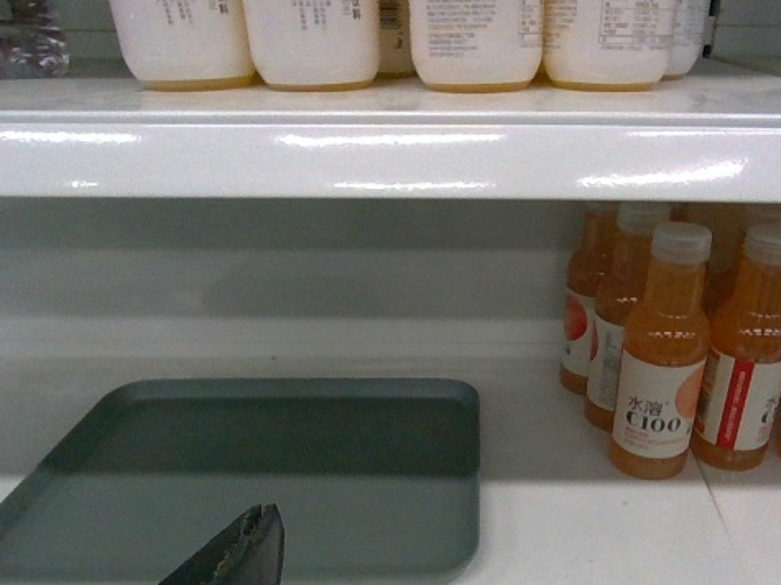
To line the gripper up with the bottles at pixel (750, 355), it needs to move 18 cm to the right.
The axial distance from the jaws to the bottles at pixel (750, 355) is 35 cm.
